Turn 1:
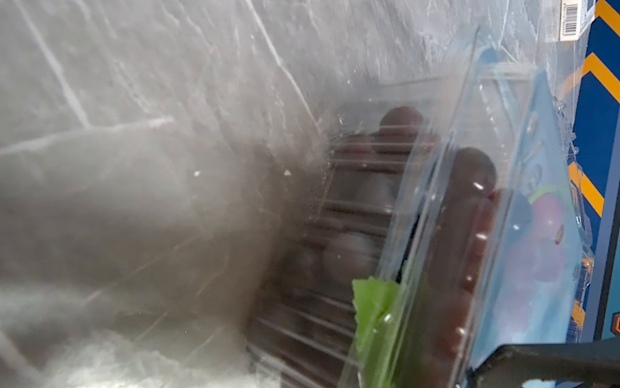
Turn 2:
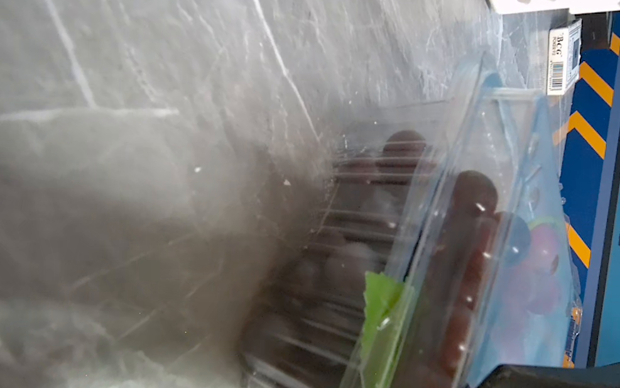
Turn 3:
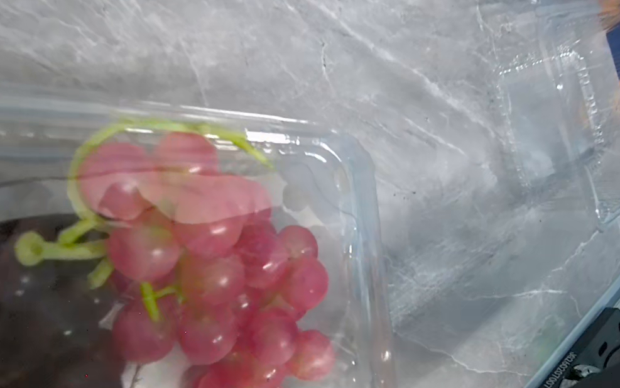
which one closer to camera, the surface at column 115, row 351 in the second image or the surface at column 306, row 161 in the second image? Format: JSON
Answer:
{"result": "surface at column 115, row 351 in the second image"}
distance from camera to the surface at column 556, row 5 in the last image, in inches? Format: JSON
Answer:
{"result_in": 14.0}
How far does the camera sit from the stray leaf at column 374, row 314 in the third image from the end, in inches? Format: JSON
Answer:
{"result_in": 4.2}
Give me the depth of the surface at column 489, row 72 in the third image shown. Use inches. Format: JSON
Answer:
{"result_in": 11.8}
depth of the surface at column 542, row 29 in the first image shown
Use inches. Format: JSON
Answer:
{"result_in": 15.0}
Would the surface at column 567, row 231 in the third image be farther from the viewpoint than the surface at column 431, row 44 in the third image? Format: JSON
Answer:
{"result": true}
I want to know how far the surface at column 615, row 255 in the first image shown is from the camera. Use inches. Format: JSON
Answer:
{"result_in": 22.6}
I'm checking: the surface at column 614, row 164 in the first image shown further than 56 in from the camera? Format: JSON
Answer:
{"result": false}
